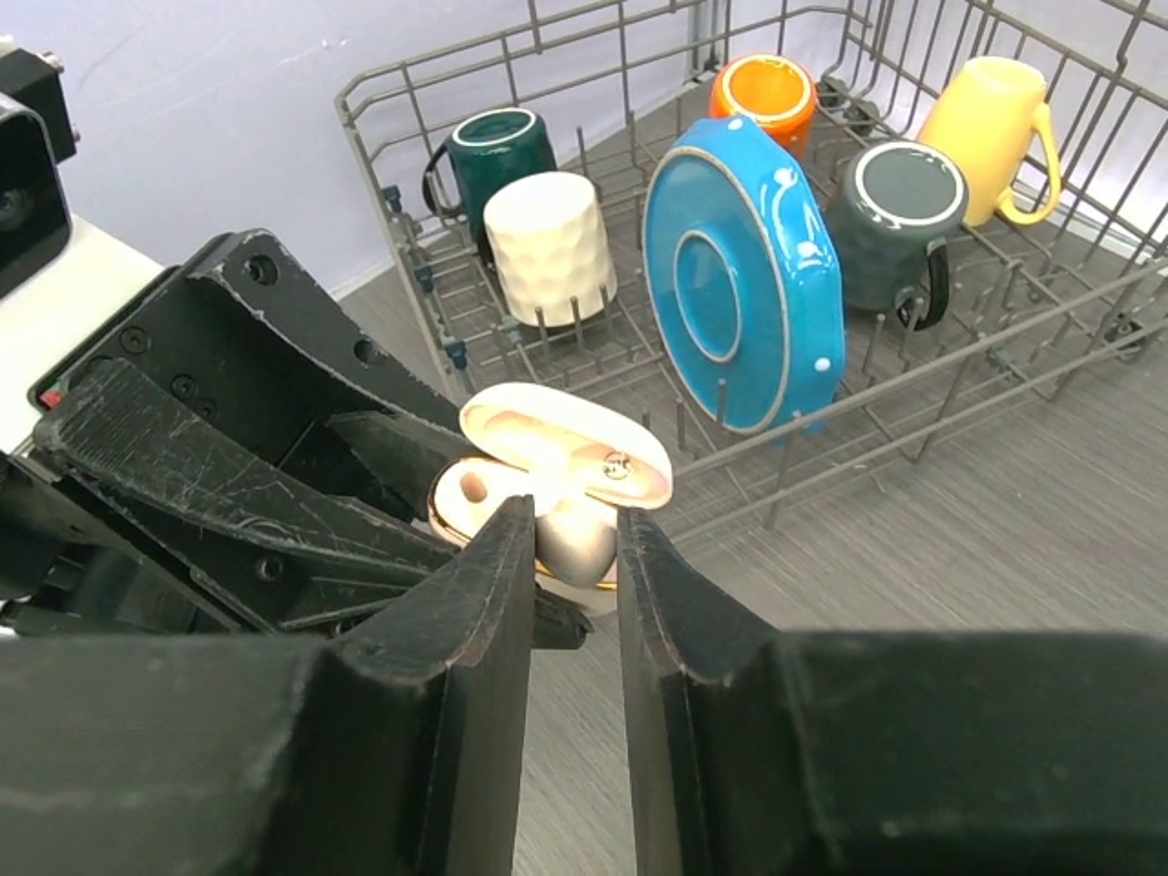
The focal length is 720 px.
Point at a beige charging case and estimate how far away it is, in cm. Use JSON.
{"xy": [553, 446], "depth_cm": 17.0}
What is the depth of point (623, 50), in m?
0.706
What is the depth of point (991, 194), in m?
0.542
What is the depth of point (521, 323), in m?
0.561
